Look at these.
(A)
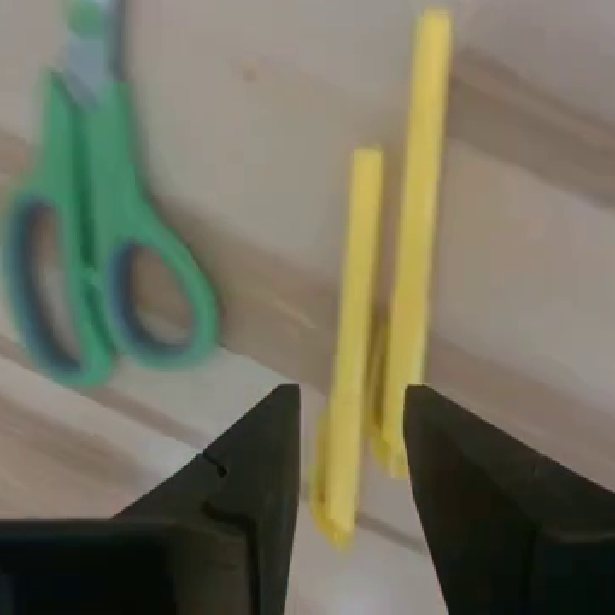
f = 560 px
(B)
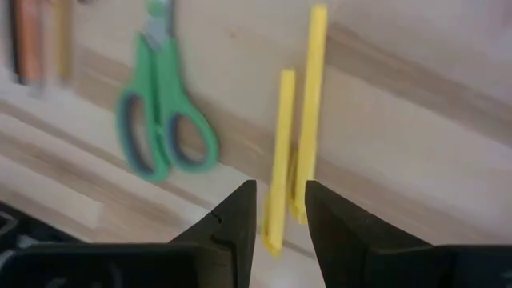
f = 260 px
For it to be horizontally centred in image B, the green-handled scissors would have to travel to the right.
